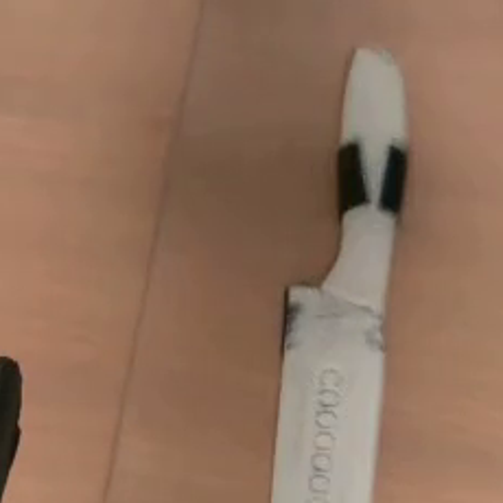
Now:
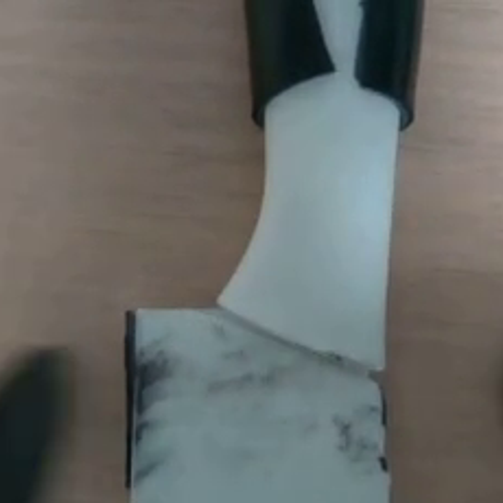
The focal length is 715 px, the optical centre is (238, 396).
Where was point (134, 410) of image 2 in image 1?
[286, 324]
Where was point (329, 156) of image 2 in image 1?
[367, 233]
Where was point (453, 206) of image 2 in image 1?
[418, 256]
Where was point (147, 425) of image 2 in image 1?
[291, 329]
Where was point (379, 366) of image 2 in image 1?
[382, 311]
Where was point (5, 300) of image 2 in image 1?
[230, 283]
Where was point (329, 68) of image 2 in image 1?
[367, 201]
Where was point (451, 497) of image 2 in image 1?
[410, 373]
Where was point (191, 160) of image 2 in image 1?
[309, 232]
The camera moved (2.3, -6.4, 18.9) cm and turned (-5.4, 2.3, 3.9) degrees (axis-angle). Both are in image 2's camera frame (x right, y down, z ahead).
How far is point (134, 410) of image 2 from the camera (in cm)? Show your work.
Match in image 1: (286, 324)
Lens distortion: small
Without the rotation = (286, 324) rotated by (5.4, -2.3, -3.9) degrees = (250, 253)
Parallax in y = 253 − 410 = -157 px
Pixels from centre = 253 − 396 = -143 px
Depth = (focal length × move down − pixels from centre × move ahead) / parallax = (715 × (-6.4) − (-143) × 18.9) / (-157) = (-4576 − (-2702.7)) / (-157) = -1873.3 / (-157) = 11.9 cm
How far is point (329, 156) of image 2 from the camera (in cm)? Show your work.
Match in image 1: (367, 233)
Lens distortion: small
Without the rotation = (367, 233) rotated by (5.4, -2.3, -3.9) degrees = (327, 154)
Parallax in x = 327 − 329 = -2 px, too small to triangulate
Depth by eye ≈ 12.0 cm
